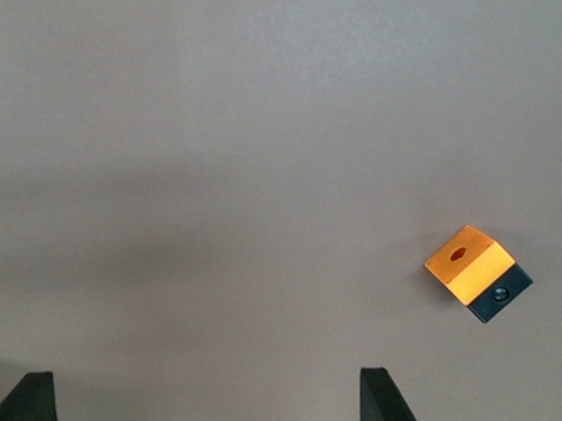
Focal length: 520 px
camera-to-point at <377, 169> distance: 613 mm.
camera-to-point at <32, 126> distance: 578 mm.
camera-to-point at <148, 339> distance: 645 mm.
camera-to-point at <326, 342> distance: 660 mm.
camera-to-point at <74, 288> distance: 624 mm.
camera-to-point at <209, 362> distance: 657 mm.
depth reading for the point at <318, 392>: 675 mm.
